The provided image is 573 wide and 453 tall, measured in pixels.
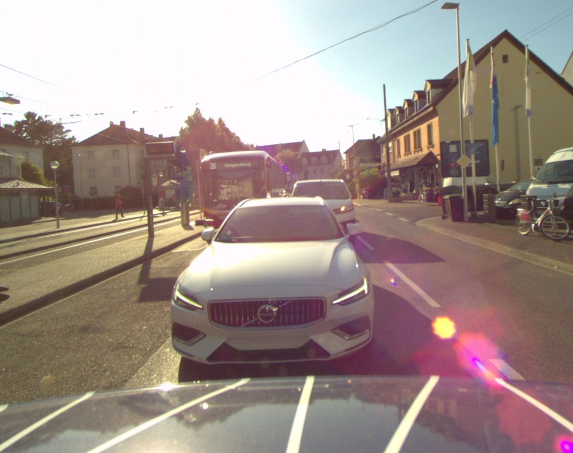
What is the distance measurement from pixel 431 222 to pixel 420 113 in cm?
1833

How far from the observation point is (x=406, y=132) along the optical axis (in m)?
36.4

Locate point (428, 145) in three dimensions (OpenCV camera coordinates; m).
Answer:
(12.29, -6.94, 30.14)

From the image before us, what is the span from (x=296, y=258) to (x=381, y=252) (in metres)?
5.89

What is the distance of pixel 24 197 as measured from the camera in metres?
31.2

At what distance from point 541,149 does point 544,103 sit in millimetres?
3659

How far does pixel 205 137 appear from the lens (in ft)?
180

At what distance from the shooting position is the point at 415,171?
34.2 metres

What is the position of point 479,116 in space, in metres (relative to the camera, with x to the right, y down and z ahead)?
(15.24, -8.61, 27.21)

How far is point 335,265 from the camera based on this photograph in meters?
3.76

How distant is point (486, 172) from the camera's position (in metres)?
27.6

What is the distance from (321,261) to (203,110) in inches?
2315

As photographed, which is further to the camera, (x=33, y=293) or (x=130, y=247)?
(x=130, y=247)

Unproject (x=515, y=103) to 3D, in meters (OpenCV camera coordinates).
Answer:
(18.15, -9.65, 26.98)

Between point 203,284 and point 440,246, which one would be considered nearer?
point 203,284

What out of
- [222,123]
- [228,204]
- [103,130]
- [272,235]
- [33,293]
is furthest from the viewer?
[222,123]

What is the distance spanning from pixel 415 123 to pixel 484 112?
6.76 metres

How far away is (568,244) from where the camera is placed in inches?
328

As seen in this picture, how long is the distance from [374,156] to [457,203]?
194 feet

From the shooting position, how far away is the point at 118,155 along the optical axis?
60.2m

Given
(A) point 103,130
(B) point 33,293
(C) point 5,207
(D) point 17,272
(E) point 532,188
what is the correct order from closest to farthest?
1. (B) point 33,293
2. (D) point 17,272
3. (E) point 532,188
4. (C) point 5,207
5. (A) point 103,130

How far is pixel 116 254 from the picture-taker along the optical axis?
1054 centimetres

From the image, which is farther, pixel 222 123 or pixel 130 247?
pixel 222 123
